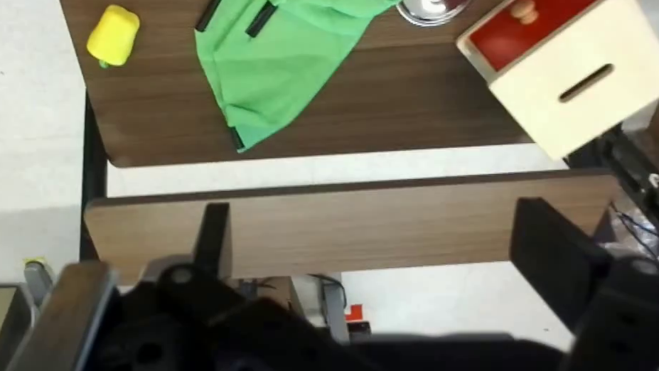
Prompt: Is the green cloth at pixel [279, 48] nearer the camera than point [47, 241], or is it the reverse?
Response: The green cloth at pixel [279, 48] is nearer.

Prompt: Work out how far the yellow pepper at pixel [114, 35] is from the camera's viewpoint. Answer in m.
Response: The camera is 0.517 m from the yellow pepper at pixel [114, 35].

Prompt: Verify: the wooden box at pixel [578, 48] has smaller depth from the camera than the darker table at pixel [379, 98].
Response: yes

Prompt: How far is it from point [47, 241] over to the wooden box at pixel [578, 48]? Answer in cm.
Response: That's roughly 164.2 cm.

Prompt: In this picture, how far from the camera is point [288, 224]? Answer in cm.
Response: The depth is 64.2 cm.

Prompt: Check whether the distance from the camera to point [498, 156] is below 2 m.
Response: yes

